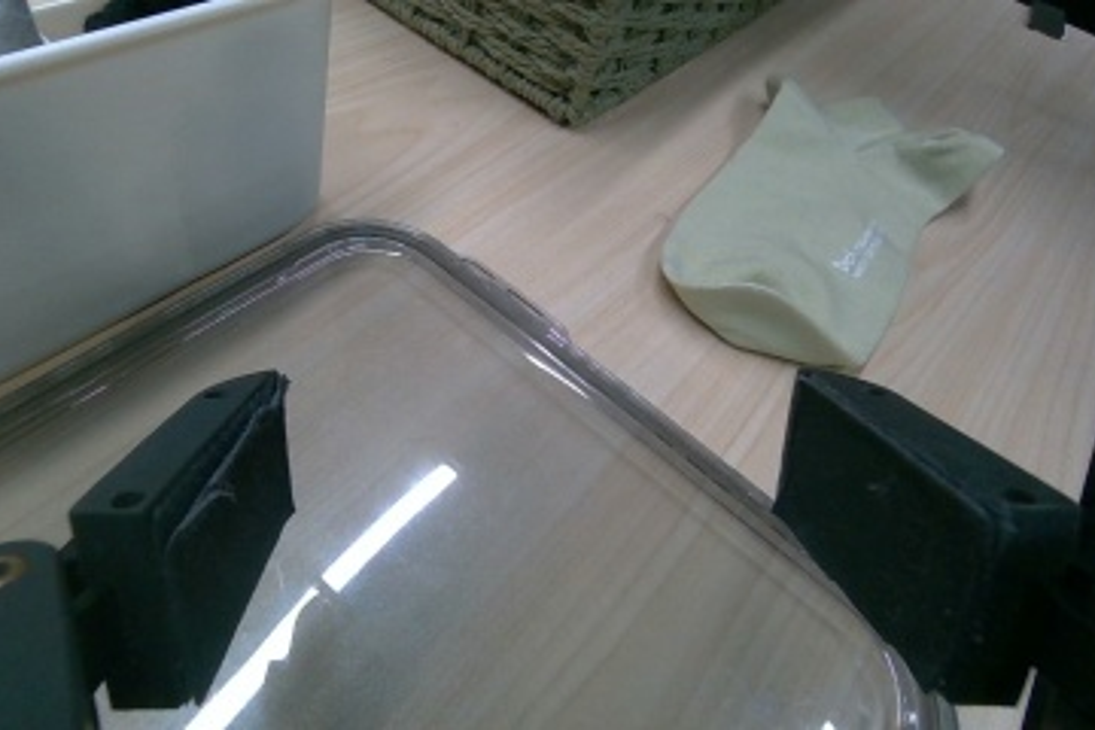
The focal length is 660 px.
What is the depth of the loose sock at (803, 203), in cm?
24.2
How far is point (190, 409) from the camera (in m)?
0.085
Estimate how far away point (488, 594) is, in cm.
14.5
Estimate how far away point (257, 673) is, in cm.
12.9
